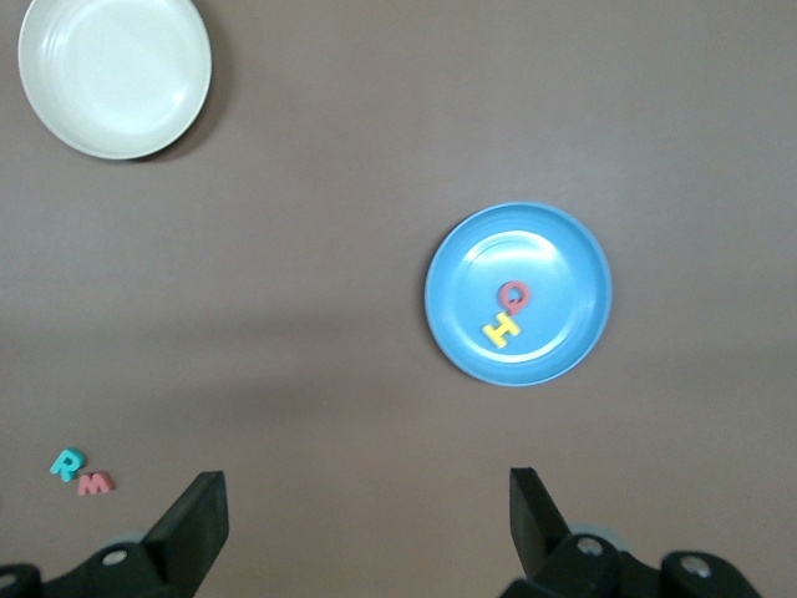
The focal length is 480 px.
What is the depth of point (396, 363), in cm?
54.7
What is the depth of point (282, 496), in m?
0.564
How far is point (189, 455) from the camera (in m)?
0.560
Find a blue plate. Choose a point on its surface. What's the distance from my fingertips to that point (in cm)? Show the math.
Where the fingertips would meet: at (369, 476), depth ≈ 16.4 cm
Blue plate: at (518, 280), depth ≈ 52.8 cm
Ahead = object depth - fingertip depth = 52.8 - 16.4 = 36.4 cm
Right of the fingertips ≈ 13.9 cm
Down from the fingertips ≈ -8.2 cm
Total distance = sqrt(ahead^2 + right^2 + down^2) = sqrt(36.4^2 + 13.9^2 + (-8.2)^2) = 39.8 cm
